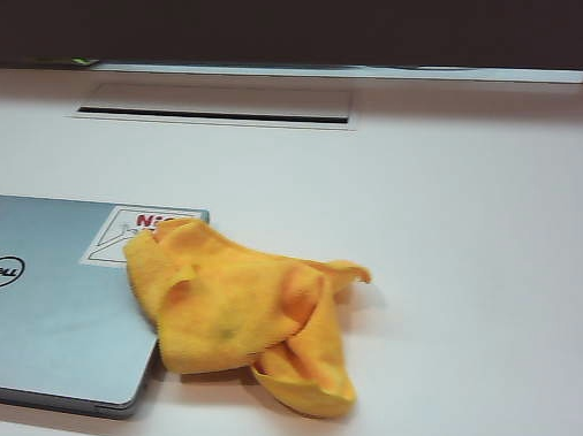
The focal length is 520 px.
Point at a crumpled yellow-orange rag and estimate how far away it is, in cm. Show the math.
Location: (237, 316)
Edges: (130, 284), (342, 342)
Apparent size = sqrt((342 - 130)^2 + (342 - 284)^2) = 220 px
Actual size ≈ 16.6 cm
Distance = focal length * actual size / apparent size = 520 * 16.6 / 220 = 39.2 cm
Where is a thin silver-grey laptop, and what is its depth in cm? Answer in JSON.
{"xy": [8, 299], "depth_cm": 43.6}
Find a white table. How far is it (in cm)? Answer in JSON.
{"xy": [468, 230], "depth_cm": 49.5}
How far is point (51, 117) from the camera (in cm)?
72.1
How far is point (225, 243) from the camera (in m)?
0.433
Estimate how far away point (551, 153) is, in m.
0.583
